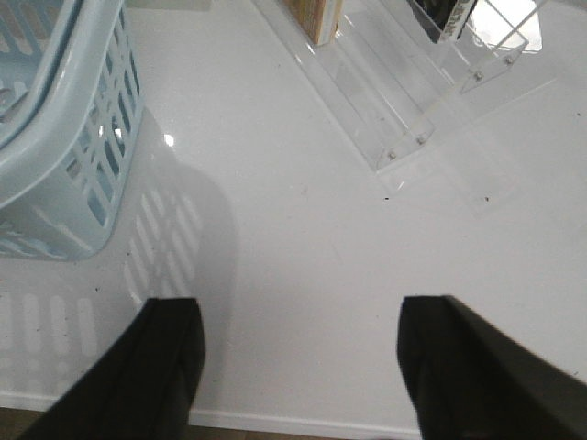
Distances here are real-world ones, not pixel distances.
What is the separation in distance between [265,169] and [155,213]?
0.099 m

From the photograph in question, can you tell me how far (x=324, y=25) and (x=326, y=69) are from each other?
0.040 meters

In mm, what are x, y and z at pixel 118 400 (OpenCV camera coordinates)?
(-29, 32, 76)

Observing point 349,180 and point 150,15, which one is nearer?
point 349,180

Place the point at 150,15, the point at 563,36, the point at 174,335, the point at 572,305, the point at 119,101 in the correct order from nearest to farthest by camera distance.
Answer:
the point at 174,335, the point at 119,101, the point at 572,305, the point at 150,15, the point at 563,36

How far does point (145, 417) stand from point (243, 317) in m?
0.273

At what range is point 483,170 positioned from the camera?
0.407 m

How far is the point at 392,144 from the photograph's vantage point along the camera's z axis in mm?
409

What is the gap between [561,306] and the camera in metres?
0.362

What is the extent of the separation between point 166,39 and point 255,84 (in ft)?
0.325

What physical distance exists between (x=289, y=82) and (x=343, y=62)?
59 millimetres

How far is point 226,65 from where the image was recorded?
0.432 meters

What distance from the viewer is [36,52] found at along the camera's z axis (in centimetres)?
38.3

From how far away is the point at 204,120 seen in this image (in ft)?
1.333

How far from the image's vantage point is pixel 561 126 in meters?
0.432

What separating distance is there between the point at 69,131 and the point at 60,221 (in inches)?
3.69

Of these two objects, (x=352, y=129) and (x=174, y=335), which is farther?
(x=352, y=129)

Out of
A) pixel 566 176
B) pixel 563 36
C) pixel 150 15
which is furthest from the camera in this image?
pixel 563 36

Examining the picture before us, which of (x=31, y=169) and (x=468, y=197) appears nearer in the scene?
(x=31, y=169)

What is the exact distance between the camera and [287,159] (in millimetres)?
397

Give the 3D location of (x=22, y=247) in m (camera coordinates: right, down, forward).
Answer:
(-0.181, 0.026, 0.307)

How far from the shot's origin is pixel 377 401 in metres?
0.325

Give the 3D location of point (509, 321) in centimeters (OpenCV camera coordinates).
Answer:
(17.0, 8.7, 35.4)
